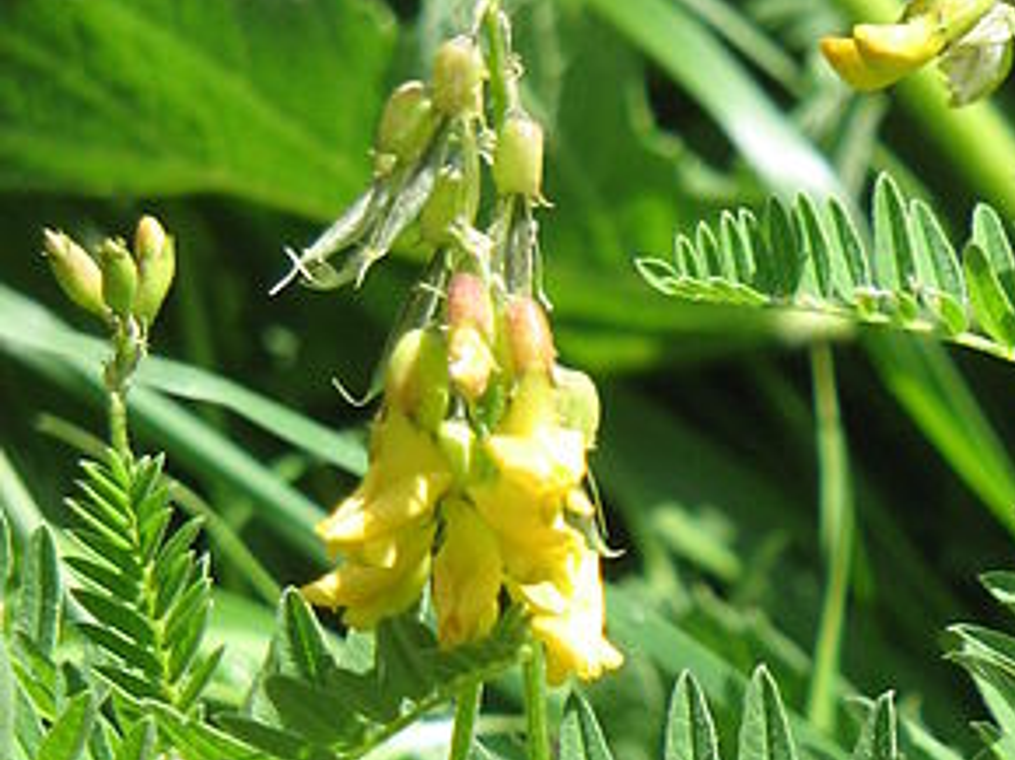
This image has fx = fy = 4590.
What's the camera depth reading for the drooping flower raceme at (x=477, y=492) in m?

0.405 m

